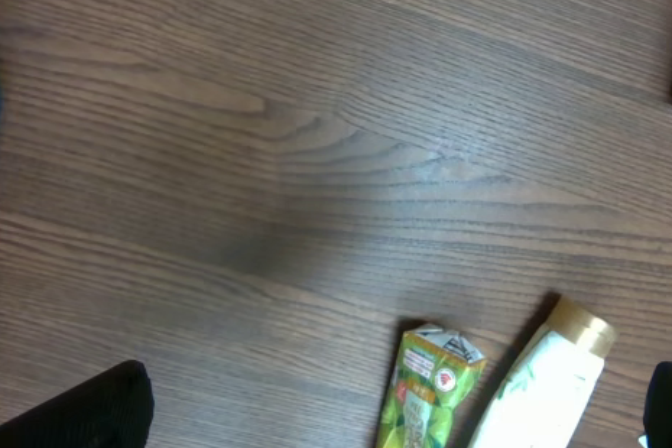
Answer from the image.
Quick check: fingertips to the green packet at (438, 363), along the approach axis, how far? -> Around 17.1 centimeters to go.
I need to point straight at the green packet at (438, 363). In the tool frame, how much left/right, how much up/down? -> Shift 3.2 centimeters right and 15.1 centimeters down.
